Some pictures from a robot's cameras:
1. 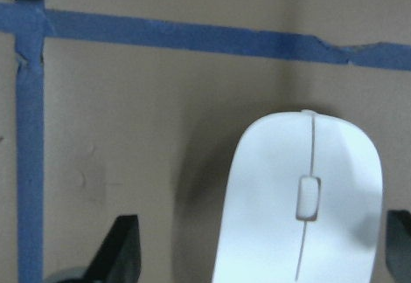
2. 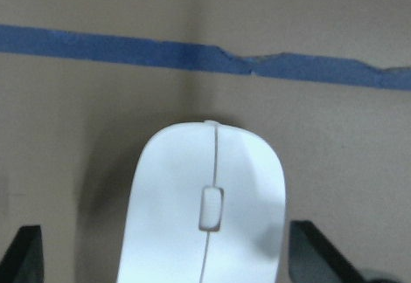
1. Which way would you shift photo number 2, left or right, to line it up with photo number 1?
right
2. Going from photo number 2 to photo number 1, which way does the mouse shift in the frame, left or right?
right
